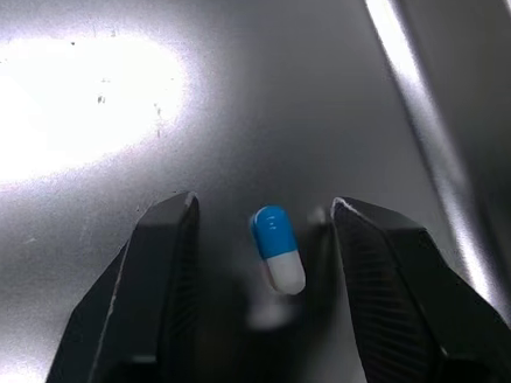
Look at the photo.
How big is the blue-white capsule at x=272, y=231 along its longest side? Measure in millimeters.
20 mm
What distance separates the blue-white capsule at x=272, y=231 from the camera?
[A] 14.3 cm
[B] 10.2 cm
B
